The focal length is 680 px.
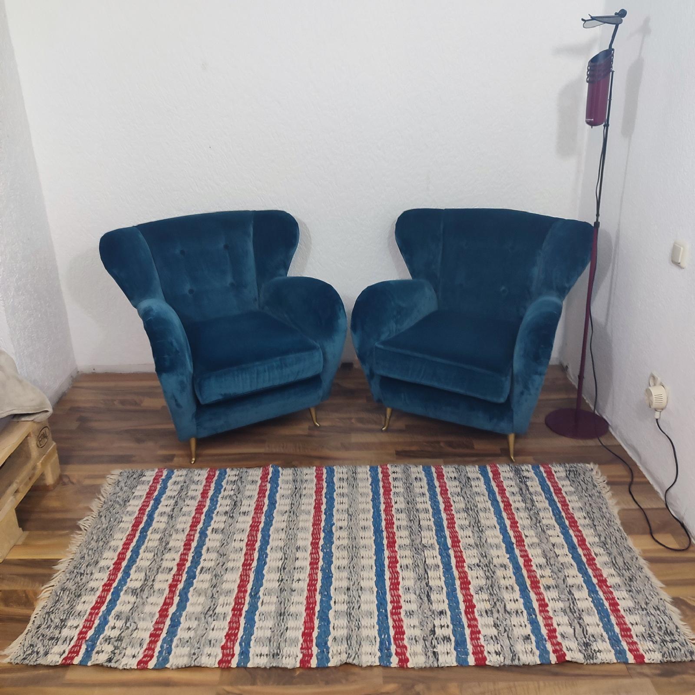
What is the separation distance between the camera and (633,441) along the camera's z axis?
2.67 metres

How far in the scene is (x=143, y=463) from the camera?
8.91 feet

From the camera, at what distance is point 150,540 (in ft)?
7.41

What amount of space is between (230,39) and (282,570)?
2.26m

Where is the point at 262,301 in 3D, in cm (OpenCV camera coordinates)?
(-39, -21, 312)

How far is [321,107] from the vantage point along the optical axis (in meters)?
3.11

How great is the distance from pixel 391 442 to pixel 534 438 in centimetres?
60

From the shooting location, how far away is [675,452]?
2.33m

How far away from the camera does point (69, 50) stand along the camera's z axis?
118 inches

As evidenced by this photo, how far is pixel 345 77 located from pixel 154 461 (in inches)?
73.8

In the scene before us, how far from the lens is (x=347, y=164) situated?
10.5 ft

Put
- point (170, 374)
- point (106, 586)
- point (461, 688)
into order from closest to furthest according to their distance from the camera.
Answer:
point (461, 688)
point (106, 586)
point (170, 374)

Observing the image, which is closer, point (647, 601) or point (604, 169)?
point (647, 601)

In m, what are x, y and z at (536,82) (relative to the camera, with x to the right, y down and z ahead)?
(0.86, -1.20, 3.07)

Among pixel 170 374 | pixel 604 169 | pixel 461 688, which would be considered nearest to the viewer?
pixel 461 688

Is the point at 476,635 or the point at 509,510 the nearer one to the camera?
the point at 476,635

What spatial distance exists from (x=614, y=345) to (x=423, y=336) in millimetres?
827

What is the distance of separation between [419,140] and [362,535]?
6.08 ft

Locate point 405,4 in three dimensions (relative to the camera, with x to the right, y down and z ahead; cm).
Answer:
(25, -149, 295)

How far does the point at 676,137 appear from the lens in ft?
7.61

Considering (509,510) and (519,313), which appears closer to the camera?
(509,510)

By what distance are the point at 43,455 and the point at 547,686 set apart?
6.05ft

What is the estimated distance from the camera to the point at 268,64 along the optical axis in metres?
3.04
